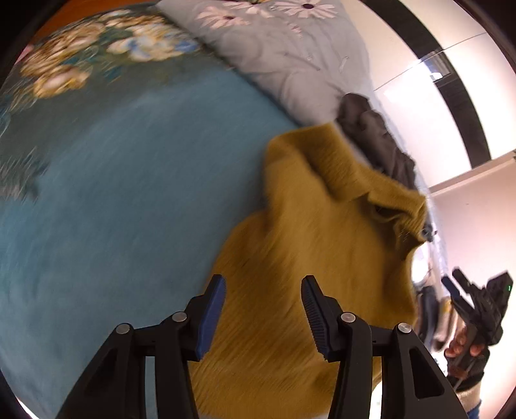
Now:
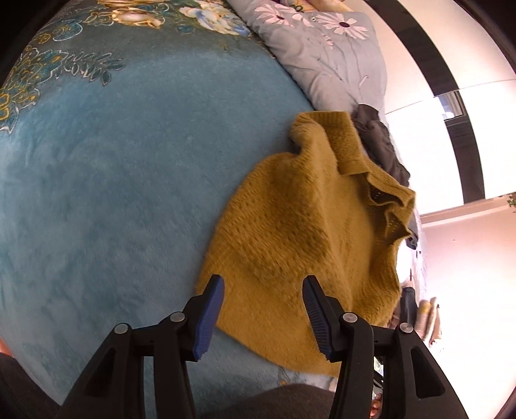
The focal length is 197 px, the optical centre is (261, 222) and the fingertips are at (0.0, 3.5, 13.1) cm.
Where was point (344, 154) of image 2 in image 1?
[336, 179]
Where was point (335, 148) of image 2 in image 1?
[323, 174]
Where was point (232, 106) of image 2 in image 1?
[180, 167]
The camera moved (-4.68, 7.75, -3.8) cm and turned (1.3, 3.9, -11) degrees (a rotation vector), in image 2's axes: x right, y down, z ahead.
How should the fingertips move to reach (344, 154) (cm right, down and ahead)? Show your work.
Same point in image 1: (336, 179)
Lens distortion: too large to triangulate
Depth by eye ≈ 29.2 cm
Right of the camera ≈ 13.7 cm
Down from the camera ≈ -11.3 cm
Offset = (right, down, depth) - fingertips = (13.7, -11.3, 29.2) - (0.0, 3.5, 13.1) = (13.7, -14.8, 16.1) cm
Would the fingertips close on that exact spot? no
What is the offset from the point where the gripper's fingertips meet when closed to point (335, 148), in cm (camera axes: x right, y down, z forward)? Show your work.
Same point in image 1: (323, 174)
Lens distortion: too large to triangulate
Depth by eye ≈ 29.3 cm
Right of the camera ≈ 12.1 cm
Down from the camera ≈ -12.3 cm
Offset = (right, down, depth) - fingertips = (12.1, -12.3, 29.3) - (0.0, 3.5, 13.1) = (12.1, -15.8, 16.2) cm
Would the fingertips close on that exact spot? no
